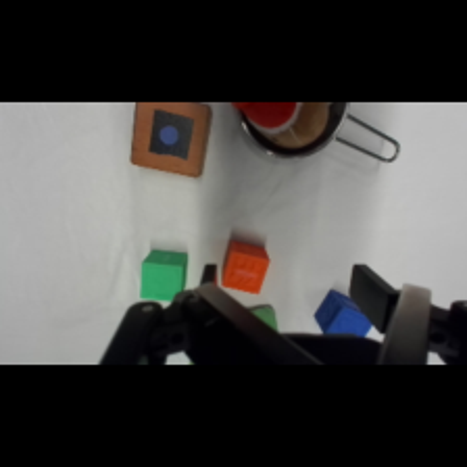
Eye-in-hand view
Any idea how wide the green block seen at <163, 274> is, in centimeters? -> 5.7 cm
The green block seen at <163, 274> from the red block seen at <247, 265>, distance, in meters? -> 0.115 m
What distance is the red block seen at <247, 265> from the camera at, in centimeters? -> 34.3 cm
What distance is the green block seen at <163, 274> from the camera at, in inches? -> 13.7 in
